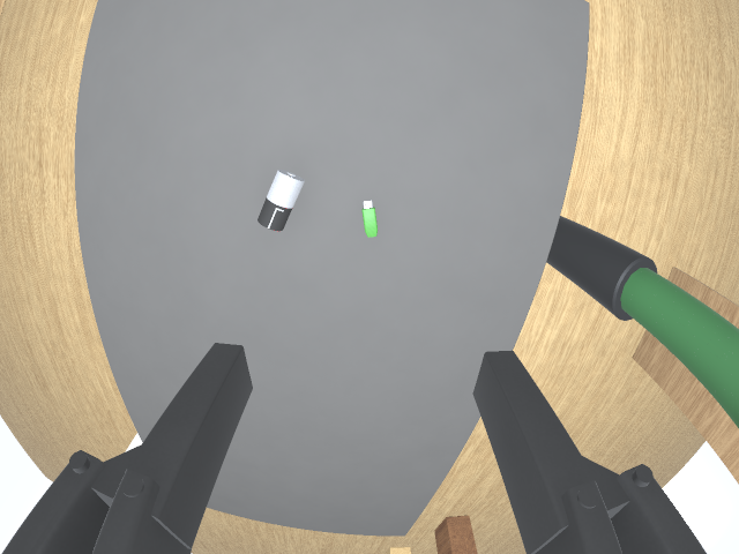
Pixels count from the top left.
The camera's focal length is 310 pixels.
farther one between the point at (642, 371) and the battery @ (280, 200): the point at (642, 371)
which nearer the point at (422, 414) or the plug @ (370, 218): the plug @ (370, 218)
which nearer the point at (450, 540) or the point at (118, 124): the point at (118, 124)
the point at (629, 335) depth (from camera): 111.2 centimetres
